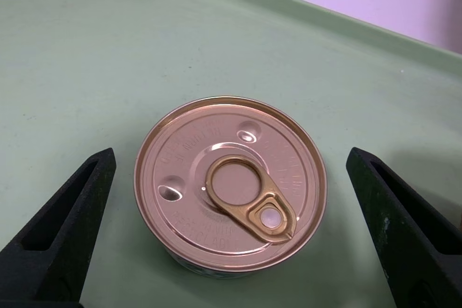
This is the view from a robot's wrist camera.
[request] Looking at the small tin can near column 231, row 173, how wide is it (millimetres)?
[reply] Approximately 66 millimetres.
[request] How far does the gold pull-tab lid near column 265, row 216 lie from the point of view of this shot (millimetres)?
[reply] Close to 101 millimetres.
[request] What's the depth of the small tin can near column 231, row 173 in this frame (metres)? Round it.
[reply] The small tin can near column 231, row 173 sits about 0.11 metres away.
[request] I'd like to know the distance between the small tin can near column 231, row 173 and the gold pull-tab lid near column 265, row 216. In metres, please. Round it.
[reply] Roughly 0.02 metres in a straight line.
